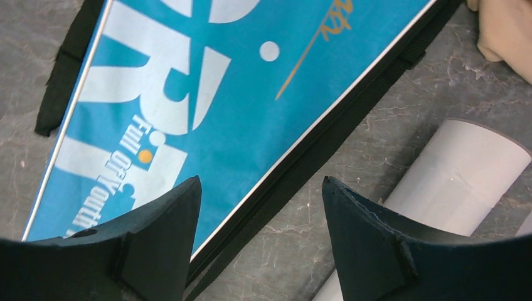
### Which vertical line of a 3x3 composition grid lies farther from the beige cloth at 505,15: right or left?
left

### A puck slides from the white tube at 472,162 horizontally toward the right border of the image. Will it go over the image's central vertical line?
no

